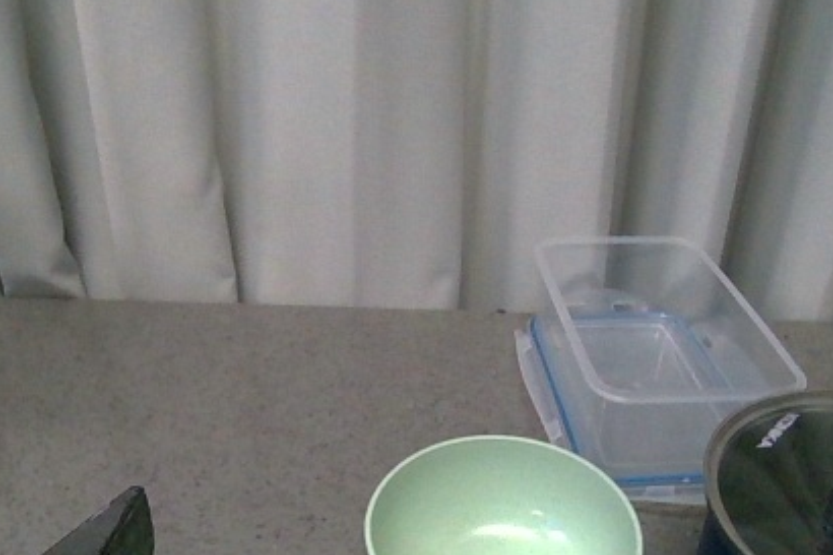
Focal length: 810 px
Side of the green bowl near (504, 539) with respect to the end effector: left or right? right
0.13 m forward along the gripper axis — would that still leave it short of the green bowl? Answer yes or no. yes
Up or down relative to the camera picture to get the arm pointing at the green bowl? down
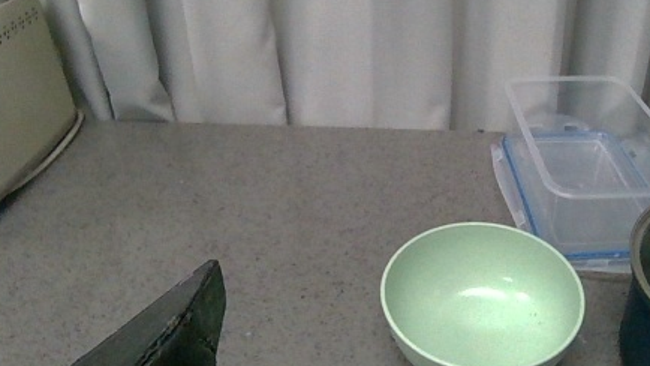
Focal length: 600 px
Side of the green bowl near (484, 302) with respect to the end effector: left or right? right
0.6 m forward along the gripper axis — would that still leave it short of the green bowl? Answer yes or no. no
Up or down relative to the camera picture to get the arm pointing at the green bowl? down
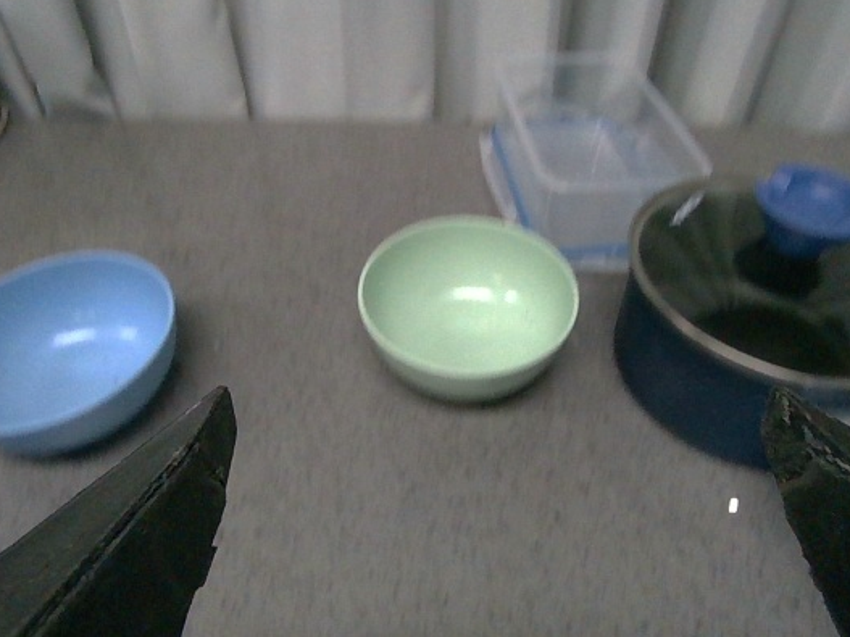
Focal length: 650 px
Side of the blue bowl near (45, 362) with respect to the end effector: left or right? left
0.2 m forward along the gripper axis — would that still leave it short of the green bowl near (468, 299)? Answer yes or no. yes
